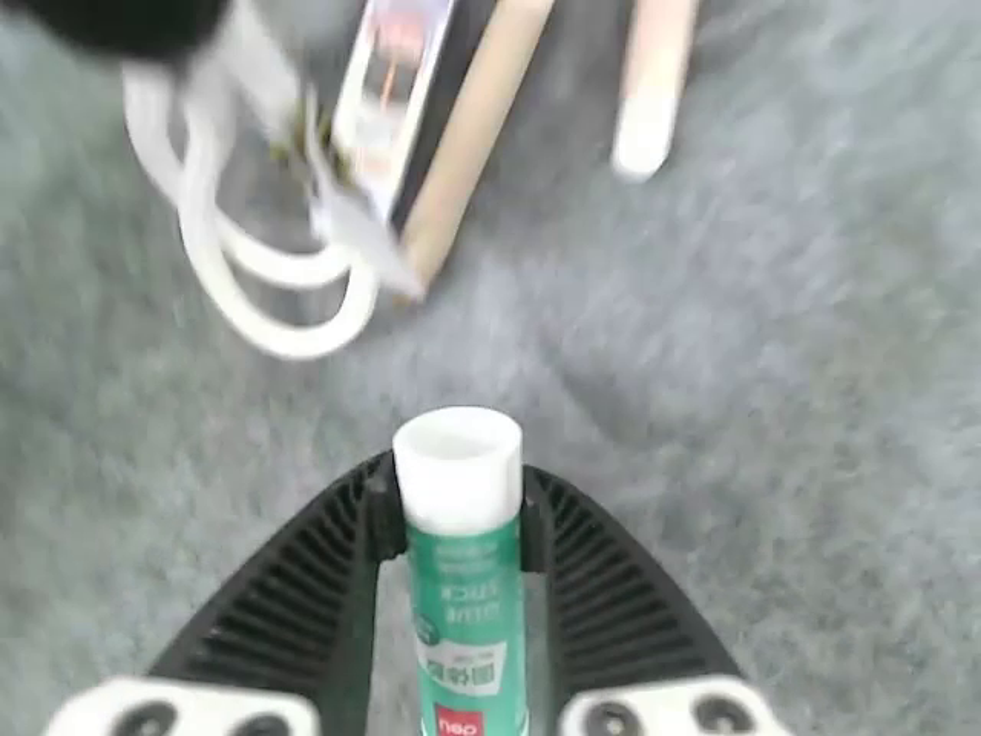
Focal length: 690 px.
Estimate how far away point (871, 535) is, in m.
0.166
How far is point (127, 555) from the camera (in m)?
0.159
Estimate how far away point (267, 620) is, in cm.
8.9
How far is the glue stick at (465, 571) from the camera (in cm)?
12.0
